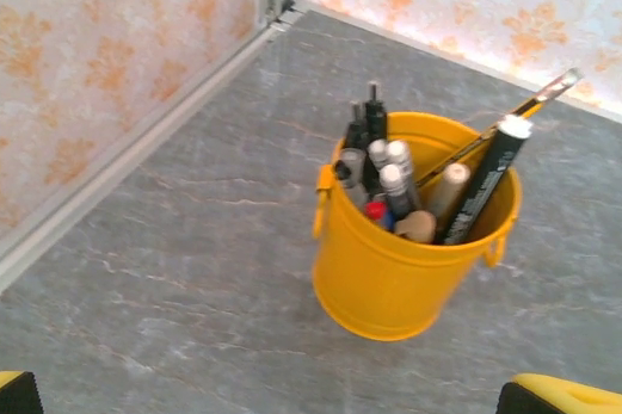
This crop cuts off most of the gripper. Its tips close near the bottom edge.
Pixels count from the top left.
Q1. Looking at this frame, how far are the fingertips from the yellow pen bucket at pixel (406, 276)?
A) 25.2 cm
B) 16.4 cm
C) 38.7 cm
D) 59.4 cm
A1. B) 16.4 cm

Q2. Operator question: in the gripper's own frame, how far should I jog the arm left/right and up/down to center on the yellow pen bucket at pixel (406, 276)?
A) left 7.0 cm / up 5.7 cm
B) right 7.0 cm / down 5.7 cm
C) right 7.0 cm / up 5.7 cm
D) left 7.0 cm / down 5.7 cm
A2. B) right 7.0 cm / down 5.7 cm

